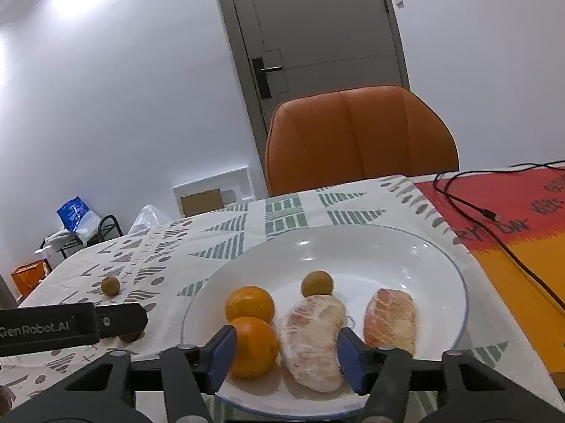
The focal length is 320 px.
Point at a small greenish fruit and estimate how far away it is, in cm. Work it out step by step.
Pixel: (318, 283)
Edge pixels: (301, 284), (333, 282)
Size in pixels = √((333 - 301)² + (284 - 282)²) = 32 px
Physical size ≈ 2.6 cm
Depth = focal length × physical size / size in pixels = 320 × 2.6 / 32 = 26.0 cm
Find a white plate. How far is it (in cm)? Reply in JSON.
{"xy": [438, 274], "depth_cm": 21.6}
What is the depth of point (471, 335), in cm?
18.7
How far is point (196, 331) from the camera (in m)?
0.221
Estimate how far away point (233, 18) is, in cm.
127.3
